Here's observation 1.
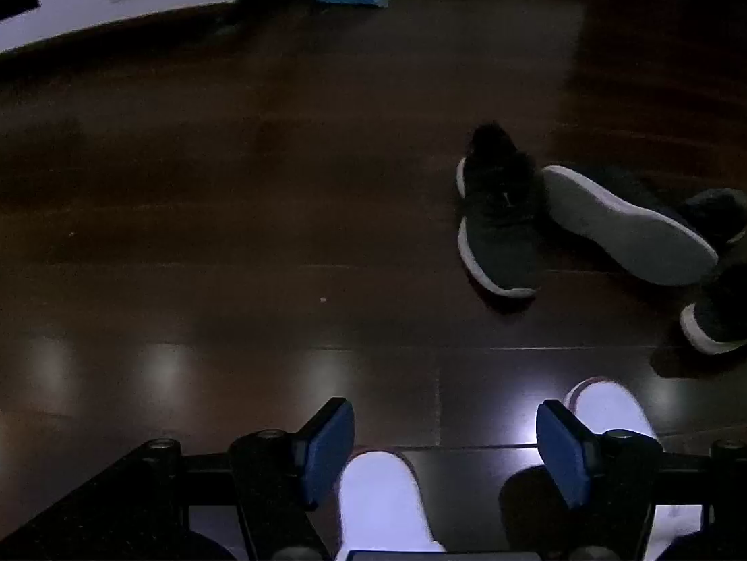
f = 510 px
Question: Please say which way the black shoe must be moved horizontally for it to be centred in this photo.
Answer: Left.

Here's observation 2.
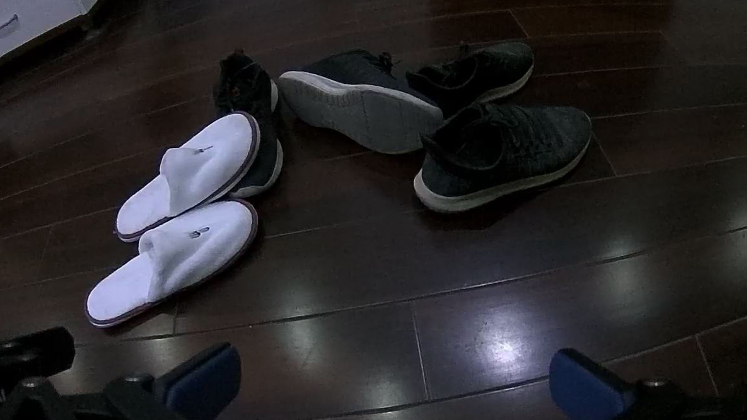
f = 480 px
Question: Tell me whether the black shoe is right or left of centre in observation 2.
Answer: Left.

